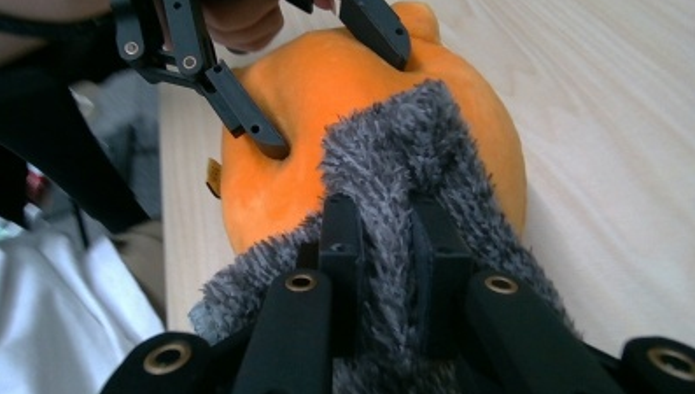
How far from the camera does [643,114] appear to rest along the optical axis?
208 millimetres

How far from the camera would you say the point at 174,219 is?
0.25m

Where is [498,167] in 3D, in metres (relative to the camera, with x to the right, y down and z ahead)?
(0.042, -0.008, 0.106)

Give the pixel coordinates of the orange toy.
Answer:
[485, 160]

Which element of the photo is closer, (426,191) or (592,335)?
(426,191)

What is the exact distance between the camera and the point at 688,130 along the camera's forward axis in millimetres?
197

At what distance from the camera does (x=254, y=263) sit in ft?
0.29

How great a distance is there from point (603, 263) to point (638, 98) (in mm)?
105

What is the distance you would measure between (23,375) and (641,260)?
345 mm

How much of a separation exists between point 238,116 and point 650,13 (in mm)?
272

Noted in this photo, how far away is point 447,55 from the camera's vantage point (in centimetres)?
15.1

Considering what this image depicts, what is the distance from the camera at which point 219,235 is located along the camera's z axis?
0.760 ft

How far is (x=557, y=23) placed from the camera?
0.851 ft

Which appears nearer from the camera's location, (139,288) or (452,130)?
(452,130)

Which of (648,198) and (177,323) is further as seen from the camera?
(177,323)

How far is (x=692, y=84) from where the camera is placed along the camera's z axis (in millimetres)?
211

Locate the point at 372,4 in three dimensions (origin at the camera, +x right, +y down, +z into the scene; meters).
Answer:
(0.009, -0.073, 0.143)

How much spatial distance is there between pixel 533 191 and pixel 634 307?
0.07 m
